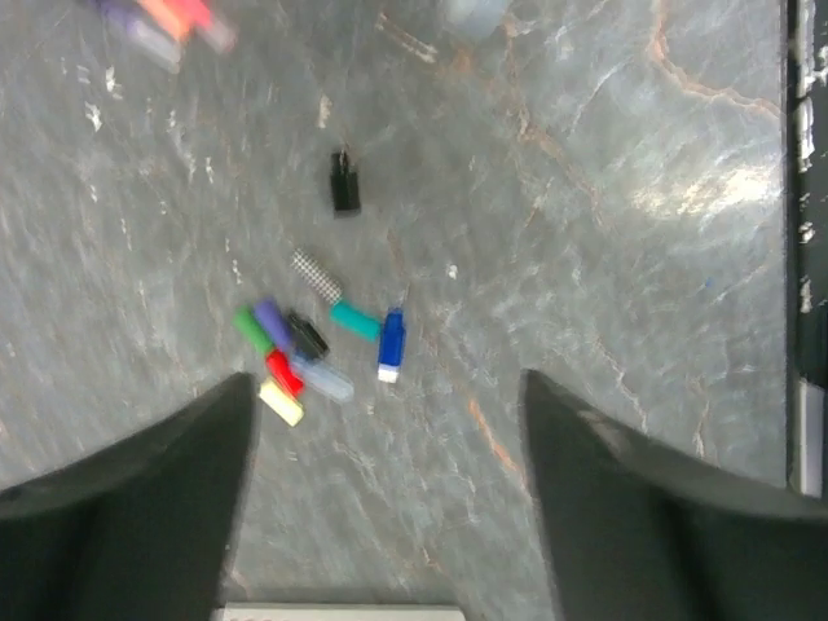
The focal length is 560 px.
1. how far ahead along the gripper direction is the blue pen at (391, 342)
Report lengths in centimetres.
That'd be 11.1 centimeters.
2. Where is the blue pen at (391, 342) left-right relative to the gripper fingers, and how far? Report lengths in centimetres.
From here, 0.1 centimeters right.
